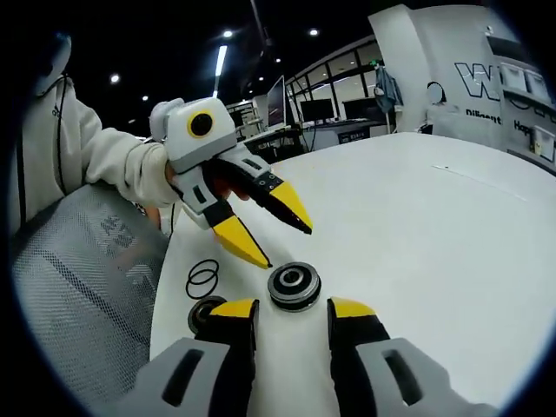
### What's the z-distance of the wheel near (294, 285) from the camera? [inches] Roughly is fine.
Roughly 5 in.

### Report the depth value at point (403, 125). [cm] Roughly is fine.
Its depth is about 187 cm.

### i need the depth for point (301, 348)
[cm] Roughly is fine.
Depth: 10 cm.

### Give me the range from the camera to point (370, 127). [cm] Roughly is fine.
Estimated at 200 cm.

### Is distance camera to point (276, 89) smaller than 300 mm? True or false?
False.

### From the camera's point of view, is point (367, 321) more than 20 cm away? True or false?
False.

